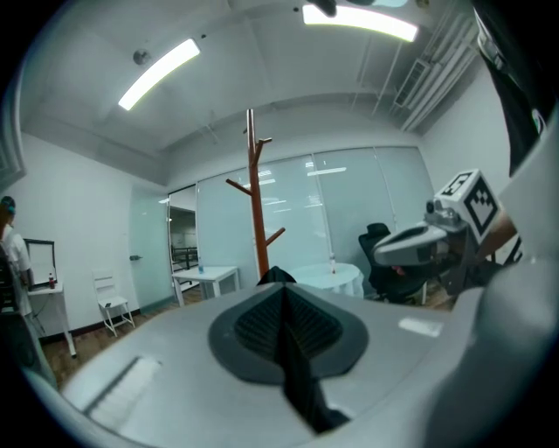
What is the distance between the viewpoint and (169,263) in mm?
2253

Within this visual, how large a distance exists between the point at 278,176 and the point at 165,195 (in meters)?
2.581

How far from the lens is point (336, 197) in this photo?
1907 mm

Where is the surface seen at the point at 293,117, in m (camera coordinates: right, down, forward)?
(0.244, -1.978, 2.100)

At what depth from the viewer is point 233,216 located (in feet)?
6.935

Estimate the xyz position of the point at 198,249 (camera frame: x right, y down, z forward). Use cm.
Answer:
(-151.9, 51.4, 216.7)

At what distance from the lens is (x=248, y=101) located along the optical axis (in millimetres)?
1739

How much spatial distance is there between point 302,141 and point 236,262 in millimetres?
2326

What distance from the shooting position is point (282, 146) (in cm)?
208.7

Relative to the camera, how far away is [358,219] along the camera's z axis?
1.825 m

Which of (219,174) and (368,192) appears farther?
(219,174)

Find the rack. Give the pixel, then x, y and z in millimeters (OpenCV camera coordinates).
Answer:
(254, 202), at (-88, -65, 432)

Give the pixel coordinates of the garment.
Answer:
(276, 275)

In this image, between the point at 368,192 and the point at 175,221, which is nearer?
the point at 368,192

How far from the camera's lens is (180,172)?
7.898 feet

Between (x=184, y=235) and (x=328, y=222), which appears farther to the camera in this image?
(x=184, y=235)

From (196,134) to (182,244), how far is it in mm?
2760

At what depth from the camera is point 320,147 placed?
1986 mm

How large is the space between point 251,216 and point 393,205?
2.303 meters
